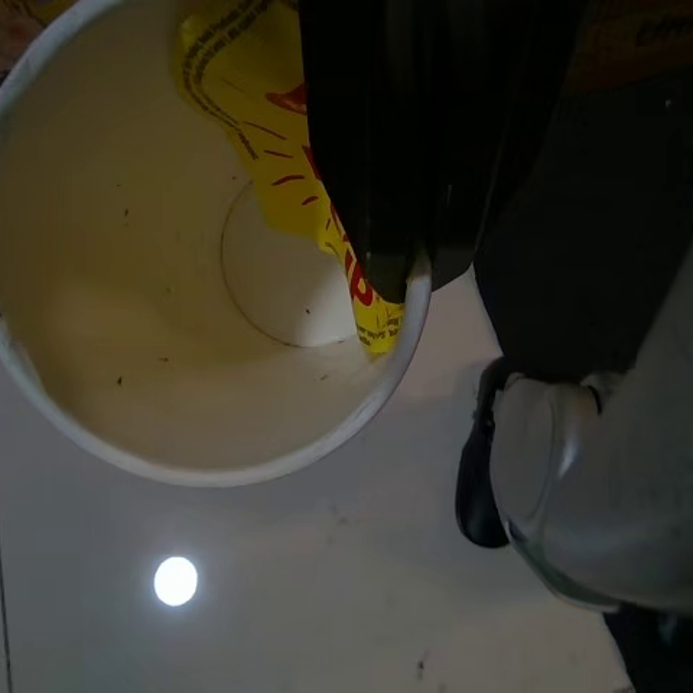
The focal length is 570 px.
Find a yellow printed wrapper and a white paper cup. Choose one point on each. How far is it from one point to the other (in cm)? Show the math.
Yellow printed wrapper: pixel (238, 49), depth ≈ 8.5 cm
White paper cup: pixel (143, 186), depth ≈ 13.3 cm
Difference across the image ≈ 3.3 cm
Depth difference = 13.3 − 8.5 = 4.8 cm
Total distance = √(difference across the image² + depth difference²) = √(3.3² + 4.8²) = 5.8 cm
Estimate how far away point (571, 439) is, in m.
0.251
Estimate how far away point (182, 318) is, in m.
0.155
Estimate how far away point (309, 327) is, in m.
0.173
